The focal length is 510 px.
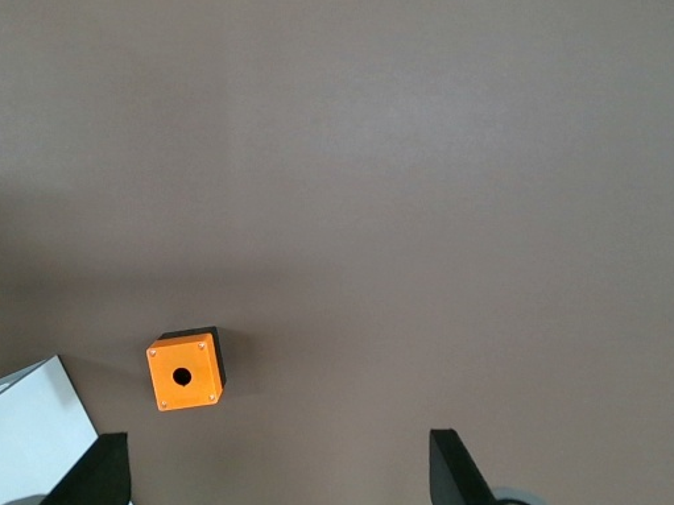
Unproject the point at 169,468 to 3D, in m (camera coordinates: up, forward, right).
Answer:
(-0.289, 0.668, -0.224)

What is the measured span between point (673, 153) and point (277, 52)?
48.7cm

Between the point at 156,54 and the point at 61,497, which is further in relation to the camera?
the point at 156,54

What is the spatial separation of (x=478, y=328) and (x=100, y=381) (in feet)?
1.607

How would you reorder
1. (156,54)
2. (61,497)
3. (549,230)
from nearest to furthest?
(61,497), (156,54), (549,230)

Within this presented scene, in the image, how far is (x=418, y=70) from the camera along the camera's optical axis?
23.70 inches

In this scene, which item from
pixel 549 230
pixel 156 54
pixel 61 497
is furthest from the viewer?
pixel 549 230

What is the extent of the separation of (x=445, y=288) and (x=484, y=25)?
0.313m

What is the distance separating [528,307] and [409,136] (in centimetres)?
26.0

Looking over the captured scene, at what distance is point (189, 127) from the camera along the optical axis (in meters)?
0.604

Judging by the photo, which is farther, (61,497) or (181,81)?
(181,81)

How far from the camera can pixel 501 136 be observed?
0.616 meters

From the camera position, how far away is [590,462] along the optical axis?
68.3 cm

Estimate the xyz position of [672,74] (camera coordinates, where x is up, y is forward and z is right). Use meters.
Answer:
(0.209, 0.611, 0.391)

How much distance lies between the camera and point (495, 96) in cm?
60.9

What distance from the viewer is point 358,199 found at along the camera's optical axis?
24.52 inches

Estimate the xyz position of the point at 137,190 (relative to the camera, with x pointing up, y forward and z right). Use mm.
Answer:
(76, 613, -244)

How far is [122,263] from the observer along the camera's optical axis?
2.051 feet

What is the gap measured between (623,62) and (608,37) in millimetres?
34

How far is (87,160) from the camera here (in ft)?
1.987

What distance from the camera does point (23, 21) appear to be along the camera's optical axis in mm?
579

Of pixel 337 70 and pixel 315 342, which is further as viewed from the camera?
pixel 315 342

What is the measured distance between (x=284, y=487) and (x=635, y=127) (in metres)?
0.631
